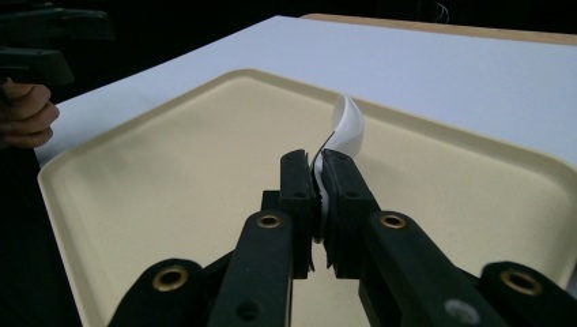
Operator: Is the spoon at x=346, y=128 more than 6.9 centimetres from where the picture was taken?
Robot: yep
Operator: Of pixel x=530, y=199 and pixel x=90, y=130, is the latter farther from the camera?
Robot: yep
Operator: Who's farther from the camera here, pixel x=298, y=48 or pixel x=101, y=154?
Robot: That's pixel x=298, y=48.
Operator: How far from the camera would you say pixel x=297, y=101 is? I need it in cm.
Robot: Depth: 32.2 centimetres.
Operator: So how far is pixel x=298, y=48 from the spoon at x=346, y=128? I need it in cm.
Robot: Roughly 33.6 centimetres.
